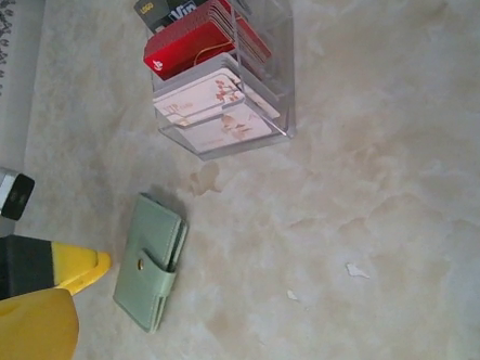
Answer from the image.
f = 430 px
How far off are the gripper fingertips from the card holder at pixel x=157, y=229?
29.8 centimeters
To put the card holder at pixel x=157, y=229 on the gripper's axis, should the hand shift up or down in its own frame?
down
